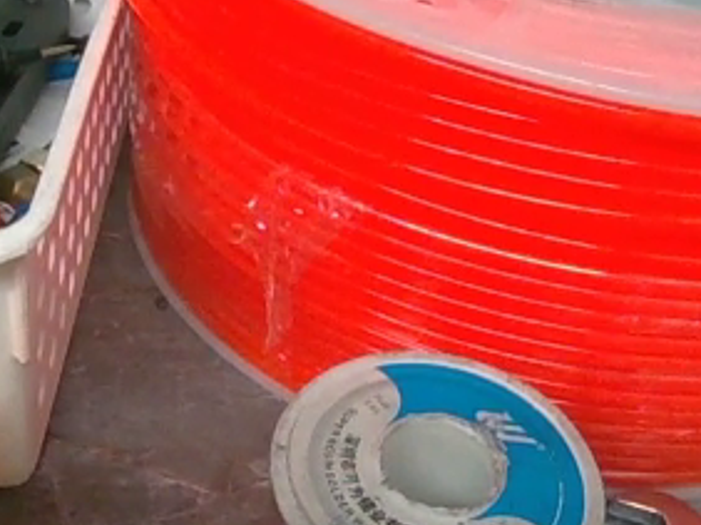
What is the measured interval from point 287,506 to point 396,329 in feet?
0.26

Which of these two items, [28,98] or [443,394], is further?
[28,98]

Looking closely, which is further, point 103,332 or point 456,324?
point 103,332

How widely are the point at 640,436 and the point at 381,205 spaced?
0.302 feet

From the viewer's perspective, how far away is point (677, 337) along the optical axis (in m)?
0.23

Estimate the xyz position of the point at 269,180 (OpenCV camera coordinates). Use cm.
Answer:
(-2.0, -2.1, 24.3)

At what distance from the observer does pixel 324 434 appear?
0.618 ft

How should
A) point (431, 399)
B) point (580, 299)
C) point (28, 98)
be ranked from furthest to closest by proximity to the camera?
point (28, 98) > point (580, 299) > point (431, 399)

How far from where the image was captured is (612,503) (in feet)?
0.82

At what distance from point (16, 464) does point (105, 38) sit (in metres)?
0.12

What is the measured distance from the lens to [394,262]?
0.23 meters

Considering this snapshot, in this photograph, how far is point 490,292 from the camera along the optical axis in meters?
0.23

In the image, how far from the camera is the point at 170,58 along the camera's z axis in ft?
0.86

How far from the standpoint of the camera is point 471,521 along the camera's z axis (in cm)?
17.7

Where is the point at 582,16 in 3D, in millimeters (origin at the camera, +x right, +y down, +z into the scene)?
(56, -59, 227)

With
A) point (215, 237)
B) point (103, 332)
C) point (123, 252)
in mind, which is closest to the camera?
point (215, 237)

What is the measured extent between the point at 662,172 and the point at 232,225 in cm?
11.3

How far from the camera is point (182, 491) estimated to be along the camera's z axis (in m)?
0.25

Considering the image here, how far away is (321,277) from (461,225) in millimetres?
42

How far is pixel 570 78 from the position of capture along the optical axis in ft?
0.64

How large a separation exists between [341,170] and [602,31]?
0.226ft

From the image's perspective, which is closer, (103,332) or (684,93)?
(684,93)

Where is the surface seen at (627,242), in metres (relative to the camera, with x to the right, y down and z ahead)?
(0.062, -0.005, 0.216)
